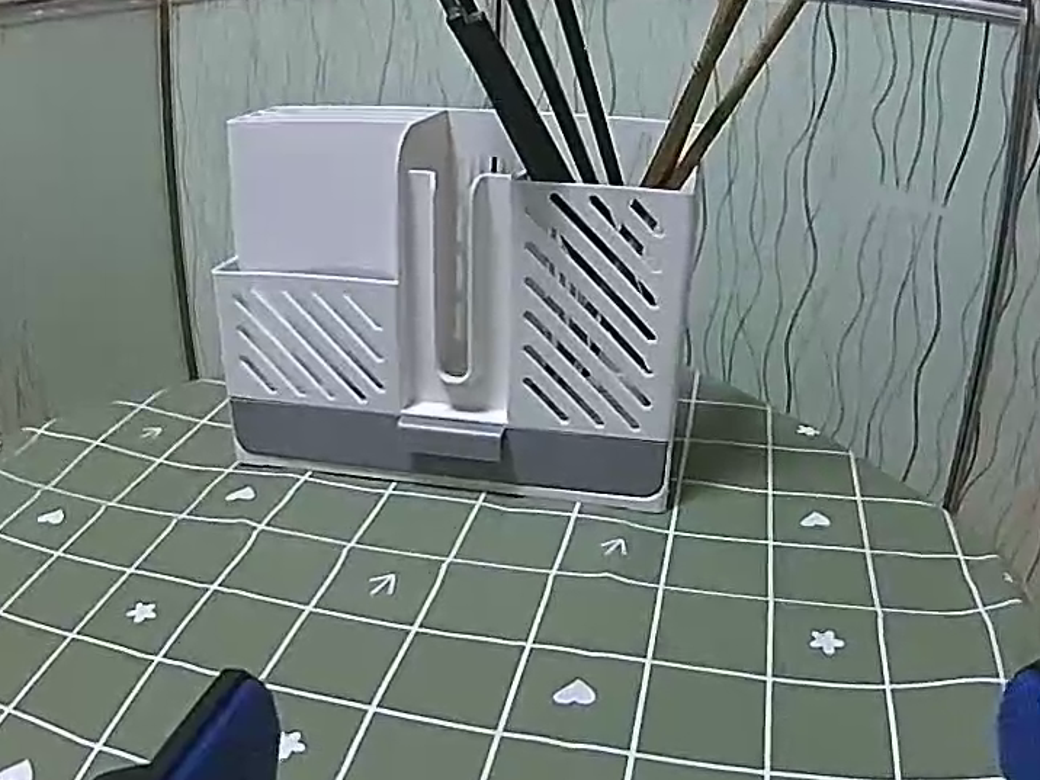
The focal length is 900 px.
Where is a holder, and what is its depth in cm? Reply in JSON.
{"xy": [420, 308], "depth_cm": 42.1}
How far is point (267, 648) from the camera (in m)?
0.34
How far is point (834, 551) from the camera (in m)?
0.43
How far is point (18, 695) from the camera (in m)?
0.29
